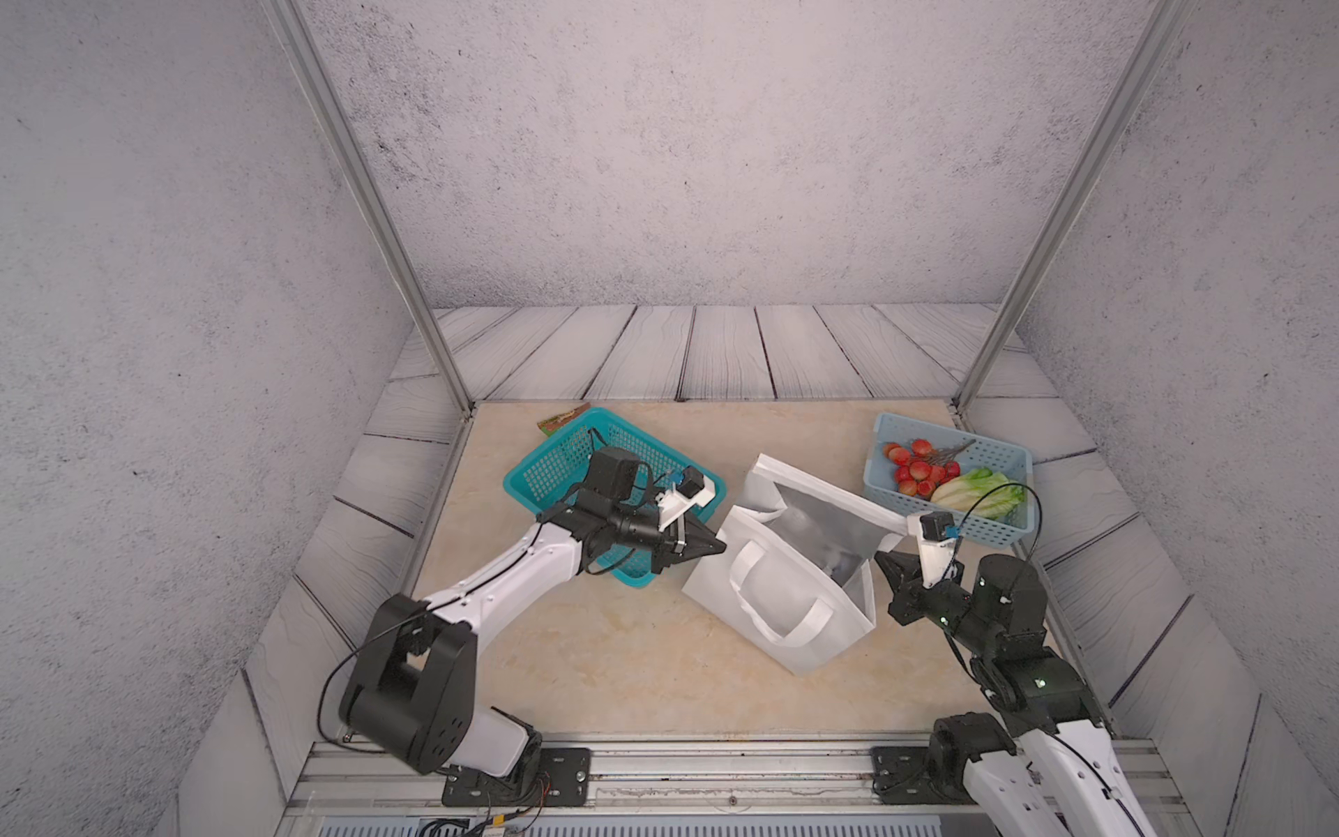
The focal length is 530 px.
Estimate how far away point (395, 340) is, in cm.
100.7
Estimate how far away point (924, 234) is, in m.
0.97
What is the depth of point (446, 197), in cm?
91.3
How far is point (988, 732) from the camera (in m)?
0.66
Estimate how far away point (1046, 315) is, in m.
0.99
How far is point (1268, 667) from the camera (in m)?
0.62
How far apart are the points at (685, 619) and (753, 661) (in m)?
0.13
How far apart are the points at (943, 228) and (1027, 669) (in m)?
0.76
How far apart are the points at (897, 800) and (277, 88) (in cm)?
128.6
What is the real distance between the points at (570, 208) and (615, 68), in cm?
23.0
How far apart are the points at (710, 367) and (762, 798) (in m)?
0.81
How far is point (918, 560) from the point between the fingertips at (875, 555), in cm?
10.7
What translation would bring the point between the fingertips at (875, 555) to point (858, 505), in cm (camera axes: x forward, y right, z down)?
-5.6, -4.4, -8.0
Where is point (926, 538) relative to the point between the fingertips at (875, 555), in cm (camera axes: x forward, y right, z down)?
-10.9, 2.4, -4.6
